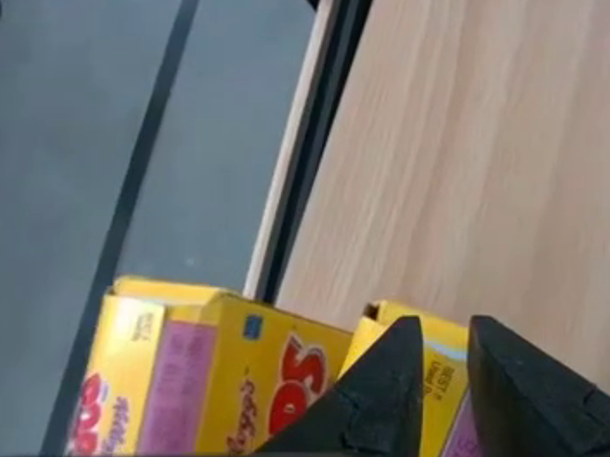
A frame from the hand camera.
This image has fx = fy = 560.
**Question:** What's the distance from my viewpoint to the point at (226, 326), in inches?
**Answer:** About 5.6 in.

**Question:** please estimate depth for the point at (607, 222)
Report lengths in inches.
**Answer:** About 8.3 in.

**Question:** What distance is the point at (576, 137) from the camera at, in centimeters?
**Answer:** About 22.7 cm.

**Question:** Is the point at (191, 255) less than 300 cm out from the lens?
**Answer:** Yes.

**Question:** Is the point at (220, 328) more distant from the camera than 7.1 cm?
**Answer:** Yes.

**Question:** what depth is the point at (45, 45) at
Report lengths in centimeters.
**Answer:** About 204.4 cm.

